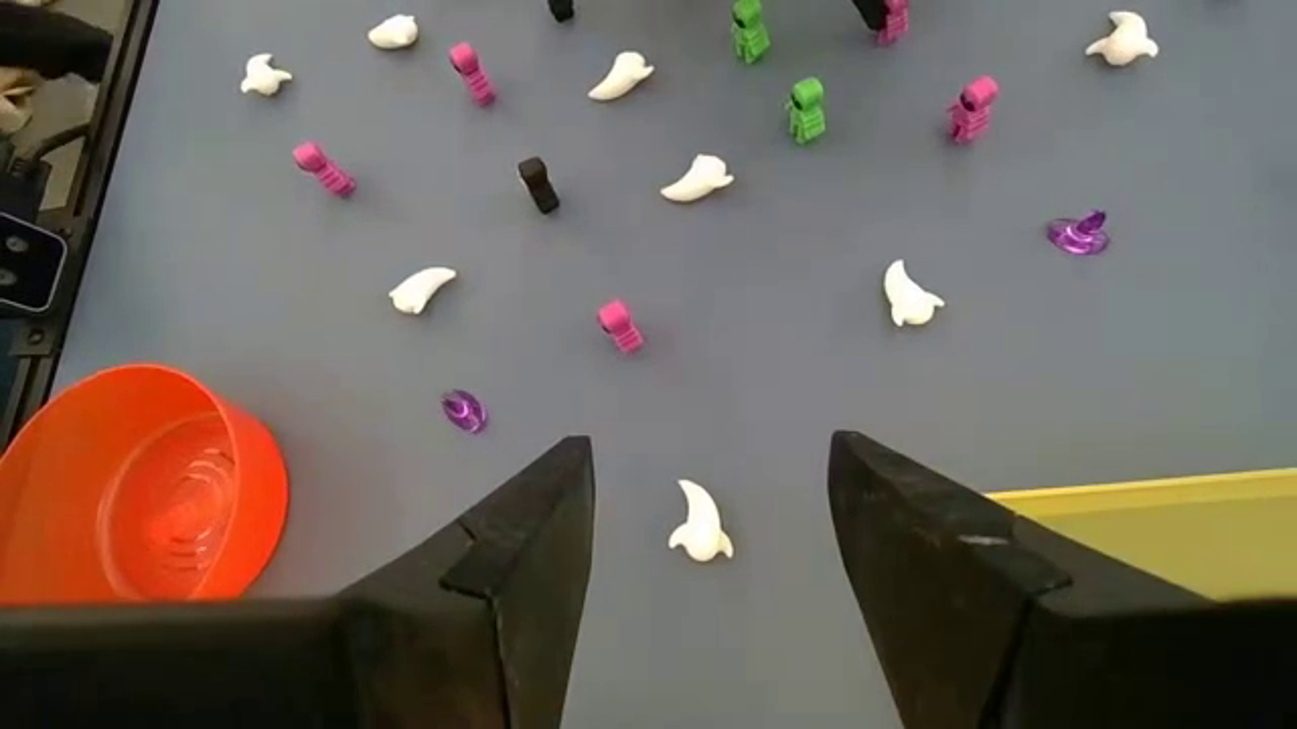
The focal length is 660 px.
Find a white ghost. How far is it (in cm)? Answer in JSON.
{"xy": [700, 525], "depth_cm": 26.3}
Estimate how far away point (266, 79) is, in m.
0.36
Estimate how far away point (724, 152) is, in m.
0.32
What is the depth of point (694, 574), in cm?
26.7
